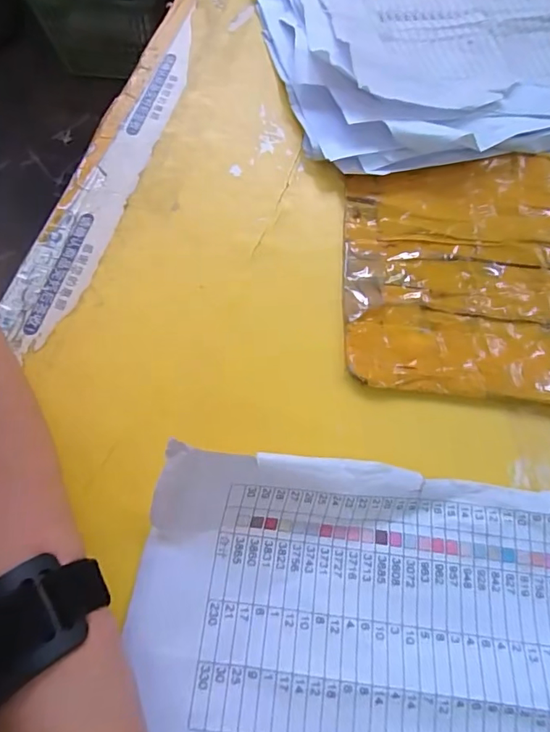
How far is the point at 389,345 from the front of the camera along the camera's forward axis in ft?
0.975

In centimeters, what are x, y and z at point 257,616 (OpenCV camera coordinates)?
(-0.8, 11.7, 25.3)

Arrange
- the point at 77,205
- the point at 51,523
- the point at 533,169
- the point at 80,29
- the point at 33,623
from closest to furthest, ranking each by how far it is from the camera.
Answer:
the point at 33,623 < the point at 51,523 < the point at 77,205 < the point at 533,169 < the point at 80,29

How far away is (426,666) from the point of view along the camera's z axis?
25.0cm

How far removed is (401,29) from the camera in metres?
0.369

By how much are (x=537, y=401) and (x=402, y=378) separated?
8.0 centimetres

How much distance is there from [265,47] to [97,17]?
0.855 metres

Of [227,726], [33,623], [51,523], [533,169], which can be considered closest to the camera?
[33,623]

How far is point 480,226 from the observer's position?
1.082 feet

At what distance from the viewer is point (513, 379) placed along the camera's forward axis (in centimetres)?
29.3

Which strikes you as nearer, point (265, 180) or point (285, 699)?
point (285, 699)

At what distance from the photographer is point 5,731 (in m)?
0.185

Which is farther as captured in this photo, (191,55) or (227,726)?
(191,55)

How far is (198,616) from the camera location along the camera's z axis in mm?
250

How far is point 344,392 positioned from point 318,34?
27.5cm

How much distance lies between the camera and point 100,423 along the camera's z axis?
27.4 cm

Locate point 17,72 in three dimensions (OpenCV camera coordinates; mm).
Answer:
(-689, -790, 1184)

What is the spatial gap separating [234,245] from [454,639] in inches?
9.75

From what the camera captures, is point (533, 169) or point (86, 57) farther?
point (86, 57)

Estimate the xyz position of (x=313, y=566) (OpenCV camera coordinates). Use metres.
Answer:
(0.019, 0.097, 0.261)

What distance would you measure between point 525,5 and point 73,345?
47.6cm

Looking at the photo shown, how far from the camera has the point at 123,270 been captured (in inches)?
11.77

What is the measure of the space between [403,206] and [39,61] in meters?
1.336
